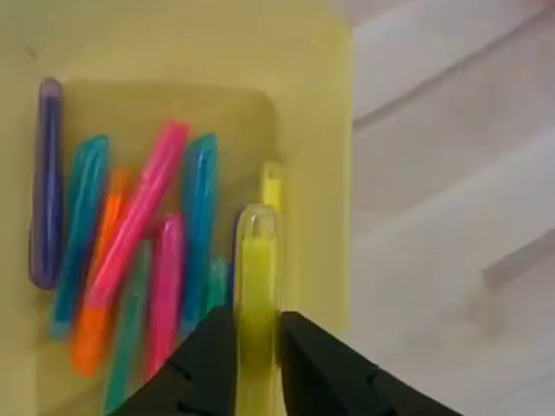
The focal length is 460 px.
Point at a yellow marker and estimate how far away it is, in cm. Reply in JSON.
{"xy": [256, 278], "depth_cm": 10.7}
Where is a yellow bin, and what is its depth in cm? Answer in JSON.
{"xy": [228, 62], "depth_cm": 20.6}
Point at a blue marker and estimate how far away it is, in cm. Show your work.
Pixel: (87, 182)
Edge pixels: (68, 332), (93, 138)
Size in pixels = sqrt((93 - 68)^2 + (332 - 138)^2) = 196 px
True size ≈ 8.5 cm
Depth = focal length * true size / size in pixels = 460 * 8.5 / 196 = 19.9 cm
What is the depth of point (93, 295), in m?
0.194
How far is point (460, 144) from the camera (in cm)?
21.8
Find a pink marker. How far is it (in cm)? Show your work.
Pixel: (166, 155)
Edge pixels: (96, 305), (181, 124)
Size in pixels = sqrt((181 - 96)^2 + (305 - 124)^2) = 200 px
True size ≈ 8.7 cm
Depth = focal length * true size / size in pixels = 460 * 8.7 / 200 = 20.0 cm
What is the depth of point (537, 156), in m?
0.222
